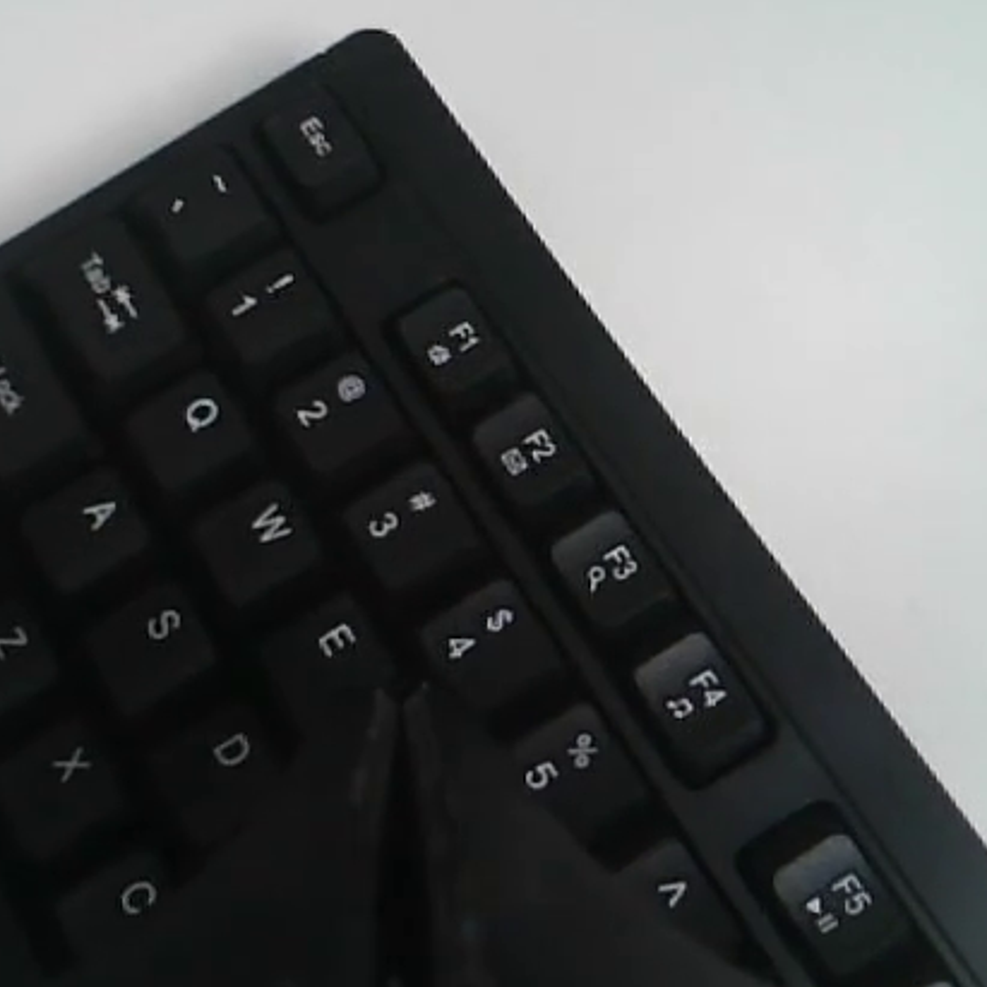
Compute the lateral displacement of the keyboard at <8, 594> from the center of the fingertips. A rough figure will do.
left: 5 centimeters
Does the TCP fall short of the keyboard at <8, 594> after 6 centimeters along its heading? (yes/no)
no
